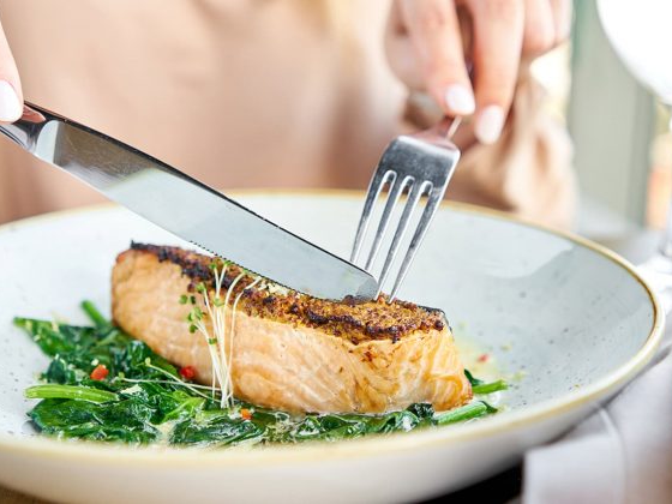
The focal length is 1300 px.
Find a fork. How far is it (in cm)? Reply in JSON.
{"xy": [400, 177], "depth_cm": 51.0}
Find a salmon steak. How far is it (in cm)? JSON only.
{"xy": [285, 337], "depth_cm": 45.9}
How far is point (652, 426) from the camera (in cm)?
36.6
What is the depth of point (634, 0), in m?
0.506
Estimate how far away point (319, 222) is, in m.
0.601
